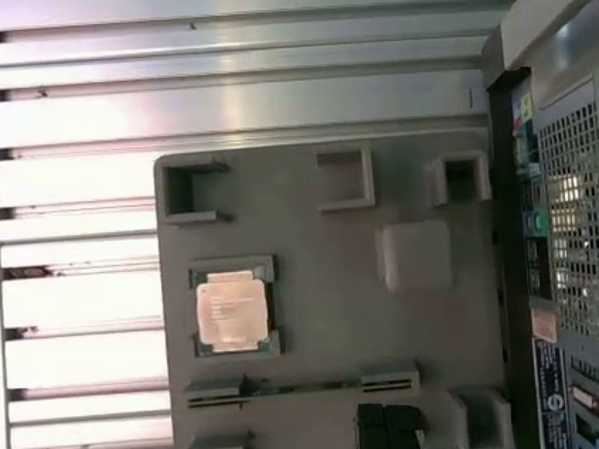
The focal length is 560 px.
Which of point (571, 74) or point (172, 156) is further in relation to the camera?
point (172, 156)

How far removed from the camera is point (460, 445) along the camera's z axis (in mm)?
327

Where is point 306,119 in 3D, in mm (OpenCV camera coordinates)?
(5, -70, 376)

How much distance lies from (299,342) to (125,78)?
0.689 ft

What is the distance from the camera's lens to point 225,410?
1.206 feet

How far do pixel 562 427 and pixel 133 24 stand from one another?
38.4cm

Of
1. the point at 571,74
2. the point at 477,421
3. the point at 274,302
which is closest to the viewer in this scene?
the point at 571,74

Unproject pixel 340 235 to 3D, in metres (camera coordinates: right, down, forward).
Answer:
(0.027, 0.007, 0.365)

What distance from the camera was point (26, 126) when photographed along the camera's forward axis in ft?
1.273

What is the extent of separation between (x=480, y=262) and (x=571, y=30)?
0.531 feet

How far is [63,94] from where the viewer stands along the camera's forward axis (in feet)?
1.279

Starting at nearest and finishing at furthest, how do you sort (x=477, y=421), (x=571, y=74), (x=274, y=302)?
(x=571, y=74)
(x=477, y=421)
(x=274, y=302)

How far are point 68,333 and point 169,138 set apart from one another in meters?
0.145

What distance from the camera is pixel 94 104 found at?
0.385 metres

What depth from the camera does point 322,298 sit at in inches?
14.39

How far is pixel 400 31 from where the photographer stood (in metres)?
0.373

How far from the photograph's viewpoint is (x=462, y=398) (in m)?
0.346

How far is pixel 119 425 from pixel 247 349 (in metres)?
0.103

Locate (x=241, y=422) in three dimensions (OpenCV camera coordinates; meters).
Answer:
(-0.037, 0.128, 0.367)

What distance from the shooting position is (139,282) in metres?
0.380

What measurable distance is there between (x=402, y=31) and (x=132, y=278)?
244 mm

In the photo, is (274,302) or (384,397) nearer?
(384,397)

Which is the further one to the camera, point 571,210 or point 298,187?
point 298,187
